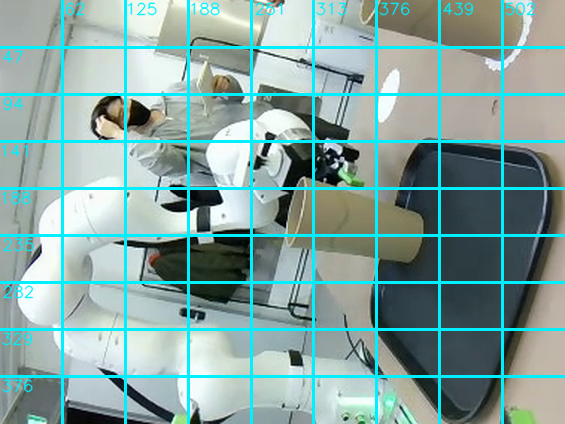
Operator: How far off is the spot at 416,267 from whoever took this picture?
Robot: About 65.2 centimetres.
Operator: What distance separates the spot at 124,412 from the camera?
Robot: That's 430.8 centimetres.
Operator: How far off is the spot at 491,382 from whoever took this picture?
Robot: Roughly 41.6 centimetres from the viewpoint.
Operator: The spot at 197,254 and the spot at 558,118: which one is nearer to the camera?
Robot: The closer one is the spot at 558,118.
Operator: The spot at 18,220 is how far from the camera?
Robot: Close to 384.5 centimetres.
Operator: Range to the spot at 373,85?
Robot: Somewhere near 103.1 centimetres.
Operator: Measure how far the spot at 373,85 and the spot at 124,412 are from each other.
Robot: Estimated: 411.0 centimetres.
